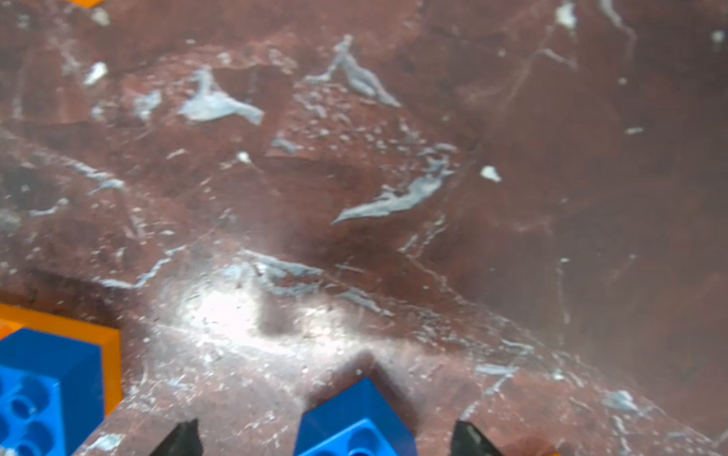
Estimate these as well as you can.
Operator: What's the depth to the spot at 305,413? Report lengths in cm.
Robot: 12.7 cm
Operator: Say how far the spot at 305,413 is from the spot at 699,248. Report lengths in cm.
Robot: 13.5 cm
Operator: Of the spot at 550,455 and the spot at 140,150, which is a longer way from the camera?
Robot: The spot at 550,455
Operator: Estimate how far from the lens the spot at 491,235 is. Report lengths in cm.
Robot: 11.1 cm
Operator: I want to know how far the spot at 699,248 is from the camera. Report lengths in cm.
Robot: 11.2 cm
